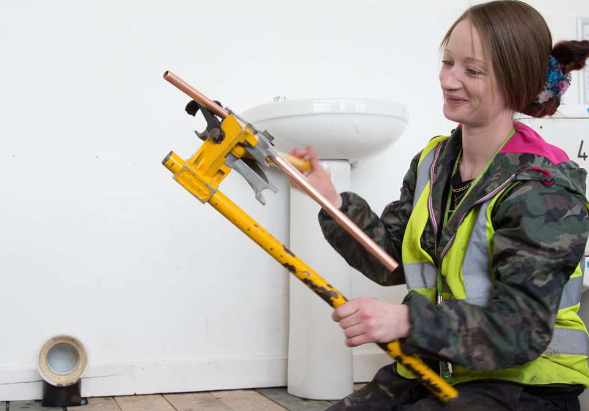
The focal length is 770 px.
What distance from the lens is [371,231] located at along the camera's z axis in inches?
63.5

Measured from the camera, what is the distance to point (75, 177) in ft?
7.83

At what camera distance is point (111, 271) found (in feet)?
7.95

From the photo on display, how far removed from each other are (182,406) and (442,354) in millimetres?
1199

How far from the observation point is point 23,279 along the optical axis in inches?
91.4

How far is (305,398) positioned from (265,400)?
0.13 metres

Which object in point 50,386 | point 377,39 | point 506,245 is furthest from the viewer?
point 377,39

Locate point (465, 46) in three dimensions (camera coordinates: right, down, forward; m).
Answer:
(0.32, -0.30, 1.48)

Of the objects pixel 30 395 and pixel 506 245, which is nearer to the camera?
pixel 506 245

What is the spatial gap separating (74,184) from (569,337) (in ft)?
5.08

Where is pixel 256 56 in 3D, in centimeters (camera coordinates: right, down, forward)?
(-13, -51, 261)

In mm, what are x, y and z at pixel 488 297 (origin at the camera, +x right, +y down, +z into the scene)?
(340, 162, 1384)

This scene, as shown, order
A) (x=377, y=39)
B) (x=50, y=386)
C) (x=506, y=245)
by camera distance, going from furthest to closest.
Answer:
(x=377, y=39) > (x=50, y=386) > (x=506, y=245)

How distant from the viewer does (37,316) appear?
233 cm

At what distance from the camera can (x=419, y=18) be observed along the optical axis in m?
2.84

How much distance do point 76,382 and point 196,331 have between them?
1.43 feet

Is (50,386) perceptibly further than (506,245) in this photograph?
Yes

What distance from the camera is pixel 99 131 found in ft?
7.93

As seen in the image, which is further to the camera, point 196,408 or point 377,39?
point 377,39

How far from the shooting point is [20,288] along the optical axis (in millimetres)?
2316

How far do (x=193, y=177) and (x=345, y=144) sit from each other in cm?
102

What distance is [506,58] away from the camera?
1.46m

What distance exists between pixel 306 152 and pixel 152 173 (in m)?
1.07
